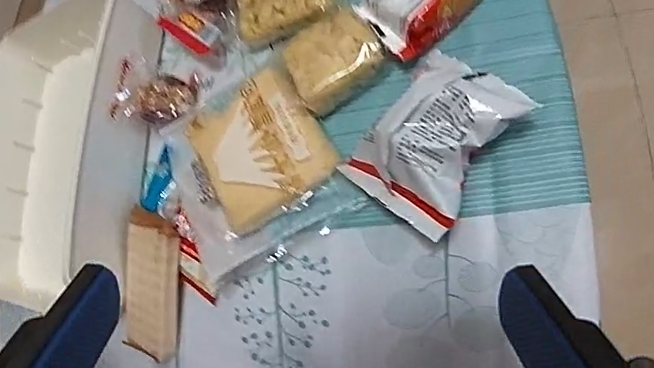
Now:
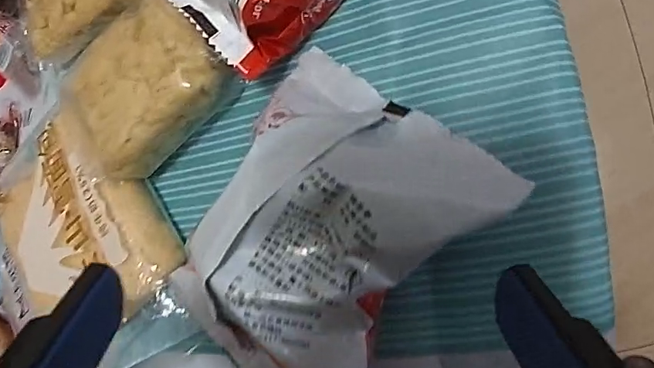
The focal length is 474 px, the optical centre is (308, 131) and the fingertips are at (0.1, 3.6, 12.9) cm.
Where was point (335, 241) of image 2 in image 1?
[455, 119]
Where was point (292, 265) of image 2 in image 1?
[432, 131]
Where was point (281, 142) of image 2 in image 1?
[429, 78]
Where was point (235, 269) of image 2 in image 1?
[405, 131]
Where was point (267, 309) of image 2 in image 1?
[419, 152]
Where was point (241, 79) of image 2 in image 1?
[393, 64]
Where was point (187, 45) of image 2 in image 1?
[368, 39]
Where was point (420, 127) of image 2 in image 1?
[492, 80]
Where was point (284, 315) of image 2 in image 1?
[426, 157]
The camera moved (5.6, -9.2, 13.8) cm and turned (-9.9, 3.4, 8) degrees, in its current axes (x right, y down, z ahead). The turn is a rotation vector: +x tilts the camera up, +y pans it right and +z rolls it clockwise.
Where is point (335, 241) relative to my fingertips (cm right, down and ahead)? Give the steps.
In image 1: (455, 119)
Lens distortion: small
Without the rotation = (455, 119) rotated by (9.9, -3.4, -8) degrees = (419, 18)
Shift in y = 18 - 241 = -223 px
Pixels from centre = 18 - 131 = -113 px
Depth = (focal length * move down - pixels from centre * move ahead) / shift = (474 * (-9.2) - (-113) * 13.8) / (-223) = (-4360.8 - (-1559.4)) / (-223) = -2801.4 / (-223) = 12.6 cm
Right of the camera = (x - centre x) * depth / focal length = (335 - 308) * 12.6 / 474 = 0.7 cm
Down from the camera = (y - centre y) * depth / focal length = (241 - 131) * 12.6 / 474 = 2.9 cm
From the fingertips = (right, down, depth) - fingertips = (0.7, 2.9, 12.6) - (0.1, 3.6, 12.9) = (0.6, -0.7, -0.3) cm
Between the fingers? yes
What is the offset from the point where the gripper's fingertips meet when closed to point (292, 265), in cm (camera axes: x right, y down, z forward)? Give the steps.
In image 1: (432, 131)
Lens distortion: small
Without the rotation = (432, 131) rotated by (9.9, -3.4, -8) degrees = (397, 34)
Shift in y = 34 - 265 = -231 px
Pixels from centre = 34 - 131 = -97 px
Depth = (focal length * move down - pixels from centre * move ahead) / shift = (474 * (-9.2) - (-97) * 13.8) / (-231) = (-4360.8 - (-1338.6)) / (-231) = -3022.2 / (-231) = 13.1 cm
Right of the camera = (x - centre x) * depth / focal length = (292 - 308) * 13.1 / 474 = -0.4 cm
Down from the camera = (y - centre y) * depth / focal length = (265 - 131) * 13.1 / 474 = 3.7 cm
From the fingertips = (right, down, depth) - fingertips = (-0.4, 3.7, 13.1) - (0.1, 3.6, 12.9) = (-0.5, 0.1, 0.2) cm
Between the fingers? yes
